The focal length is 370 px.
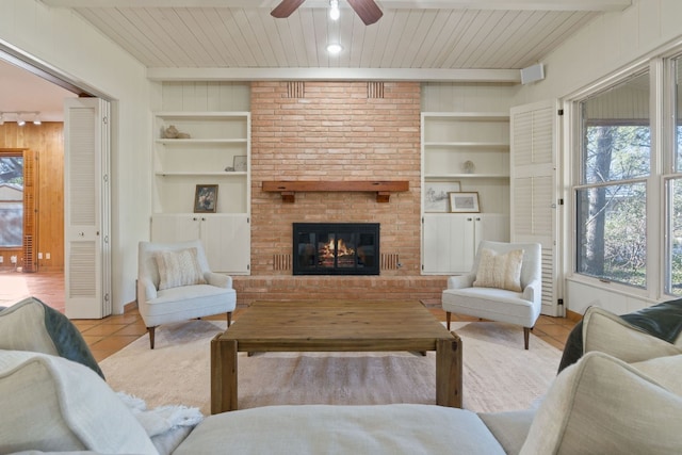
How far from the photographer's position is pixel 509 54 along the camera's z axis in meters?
4.13

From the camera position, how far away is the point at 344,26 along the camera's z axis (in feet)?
11.4

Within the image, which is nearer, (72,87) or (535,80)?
(72,87)

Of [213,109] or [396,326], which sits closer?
[396,326]

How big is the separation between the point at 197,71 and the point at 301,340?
3.86m

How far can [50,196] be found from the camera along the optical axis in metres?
6.92

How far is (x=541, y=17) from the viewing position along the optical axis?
11.0ft

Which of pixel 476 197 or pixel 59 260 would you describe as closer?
pixel 476 197

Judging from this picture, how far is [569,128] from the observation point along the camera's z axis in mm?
3848

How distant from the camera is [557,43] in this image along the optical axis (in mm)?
3850

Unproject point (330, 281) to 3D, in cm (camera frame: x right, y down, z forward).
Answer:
(-12, 66, 443)

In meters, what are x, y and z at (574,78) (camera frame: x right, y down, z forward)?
(2.33, -1.49, 3.65)

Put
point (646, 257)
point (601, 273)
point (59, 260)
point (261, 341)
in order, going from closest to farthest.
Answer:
point (261, 341) < point (646, 257) < point (601, 273) < point (59, 260)

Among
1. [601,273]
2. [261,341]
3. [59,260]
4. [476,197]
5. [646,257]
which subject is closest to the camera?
[261,341]

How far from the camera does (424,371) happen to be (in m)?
2.44

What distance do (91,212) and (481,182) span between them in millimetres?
4644

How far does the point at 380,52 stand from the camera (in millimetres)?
4066

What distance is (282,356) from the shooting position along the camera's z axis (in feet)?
8.83

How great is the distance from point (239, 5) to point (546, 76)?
3377 mm

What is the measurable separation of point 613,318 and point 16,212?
9.35 metres

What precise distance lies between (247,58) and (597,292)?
436 cm

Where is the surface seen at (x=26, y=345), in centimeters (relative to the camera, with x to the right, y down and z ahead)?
(-72, 27, 84)

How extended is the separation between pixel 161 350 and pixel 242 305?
1543 millimetres
